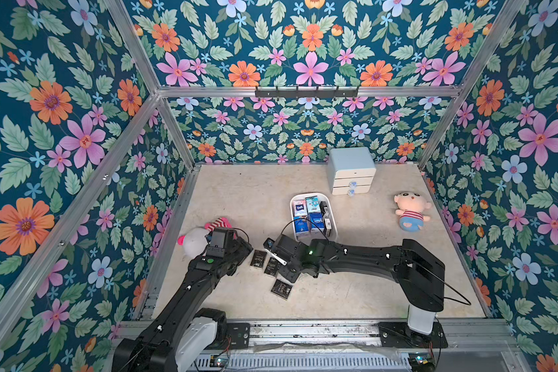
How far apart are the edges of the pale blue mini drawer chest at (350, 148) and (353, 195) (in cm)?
21.0
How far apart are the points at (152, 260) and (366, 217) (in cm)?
89.3
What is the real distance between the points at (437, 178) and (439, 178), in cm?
1.3
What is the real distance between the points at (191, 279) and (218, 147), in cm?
77.0
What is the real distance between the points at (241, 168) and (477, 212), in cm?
102.9
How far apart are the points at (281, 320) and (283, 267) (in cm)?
20.0
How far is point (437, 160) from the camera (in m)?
1.147
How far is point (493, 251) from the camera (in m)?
0.835
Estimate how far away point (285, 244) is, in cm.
64.2
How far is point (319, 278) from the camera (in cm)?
87.2
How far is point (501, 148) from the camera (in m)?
0.797
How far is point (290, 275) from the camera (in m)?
0.741
